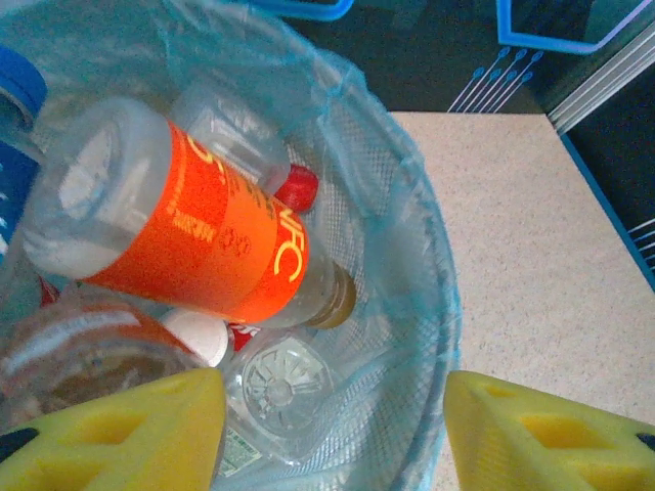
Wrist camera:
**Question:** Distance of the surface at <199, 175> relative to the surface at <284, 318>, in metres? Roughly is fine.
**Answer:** around 0.08 m

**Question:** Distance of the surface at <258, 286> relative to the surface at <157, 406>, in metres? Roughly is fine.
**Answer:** around 0.08 m

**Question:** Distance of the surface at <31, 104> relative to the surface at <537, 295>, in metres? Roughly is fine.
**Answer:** around 0.61 m

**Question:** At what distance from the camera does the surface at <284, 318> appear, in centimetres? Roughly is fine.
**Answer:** around 18 cm

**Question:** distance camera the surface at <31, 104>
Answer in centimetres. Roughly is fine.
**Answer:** around 14 cm

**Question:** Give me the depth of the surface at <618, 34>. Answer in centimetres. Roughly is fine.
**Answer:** around 63 cm

